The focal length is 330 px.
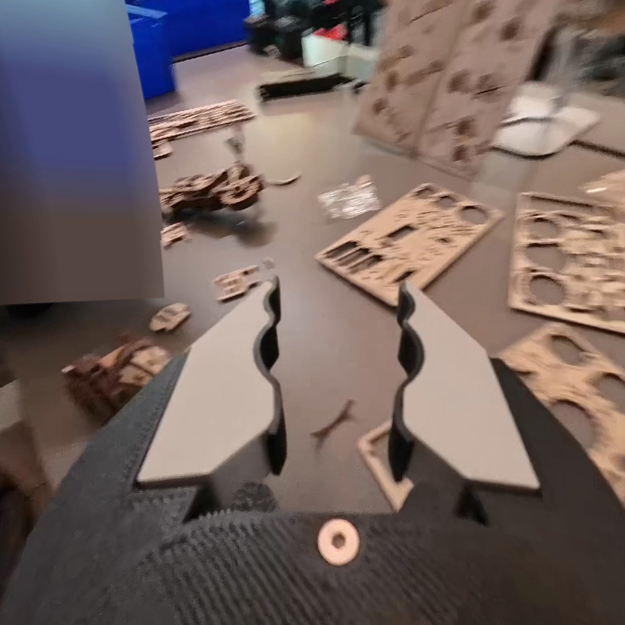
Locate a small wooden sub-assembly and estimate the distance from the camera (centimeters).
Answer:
[115, 374], 20.2 centimeters

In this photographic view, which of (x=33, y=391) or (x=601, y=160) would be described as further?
(x=601, y=160)

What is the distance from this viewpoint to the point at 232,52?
790 mm

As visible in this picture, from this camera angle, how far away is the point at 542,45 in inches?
11.16

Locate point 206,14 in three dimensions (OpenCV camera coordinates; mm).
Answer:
(-240, -691, 796)

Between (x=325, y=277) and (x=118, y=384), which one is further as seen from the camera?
(x=325, y=277)

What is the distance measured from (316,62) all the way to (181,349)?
0.71 metres

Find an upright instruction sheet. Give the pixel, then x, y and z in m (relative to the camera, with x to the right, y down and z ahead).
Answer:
(451, 64), at (0.149, -0.264, 0.341)

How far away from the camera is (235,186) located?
1.033 ft

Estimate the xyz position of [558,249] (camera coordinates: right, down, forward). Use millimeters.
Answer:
(214, -55, 271)

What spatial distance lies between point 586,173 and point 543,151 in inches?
2.21

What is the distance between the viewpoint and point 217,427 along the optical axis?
0.242ft

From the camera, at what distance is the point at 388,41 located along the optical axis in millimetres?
370

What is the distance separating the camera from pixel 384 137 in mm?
407

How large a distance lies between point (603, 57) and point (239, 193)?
3.74 meters

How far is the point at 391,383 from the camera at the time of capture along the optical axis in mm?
211

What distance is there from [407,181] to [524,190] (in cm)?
12.2

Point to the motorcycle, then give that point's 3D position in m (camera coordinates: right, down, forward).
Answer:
(214, 188), at (-0.092, -0.120, 0.332)

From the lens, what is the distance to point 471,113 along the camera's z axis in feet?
1.11

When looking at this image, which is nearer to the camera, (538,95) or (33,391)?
(33,391)
